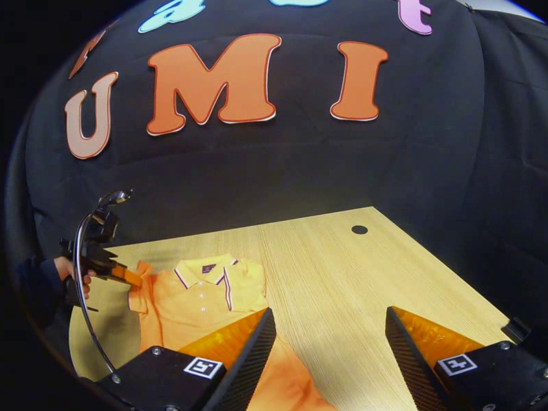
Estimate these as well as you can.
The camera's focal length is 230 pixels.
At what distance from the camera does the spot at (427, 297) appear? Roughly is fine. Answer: 35 cm
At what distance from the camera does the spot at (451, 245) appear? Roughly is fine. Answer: 58 cm
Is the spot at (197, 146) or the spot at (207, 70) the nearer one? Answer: the spot at (207, 70)
